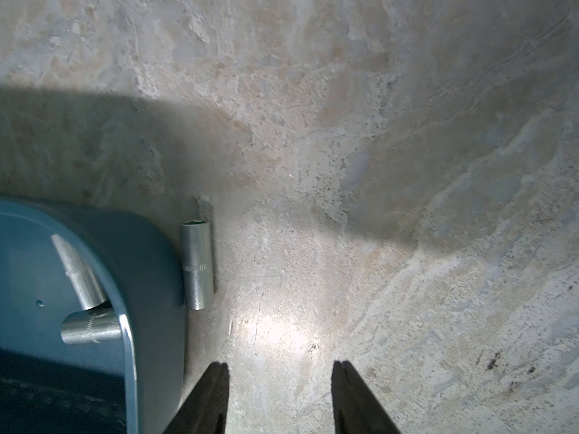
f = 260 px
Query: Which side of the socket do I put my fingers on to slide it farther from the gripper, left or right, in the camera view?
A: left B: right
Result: B
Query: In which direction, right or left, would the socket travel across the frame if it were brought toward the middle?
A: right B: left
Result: A
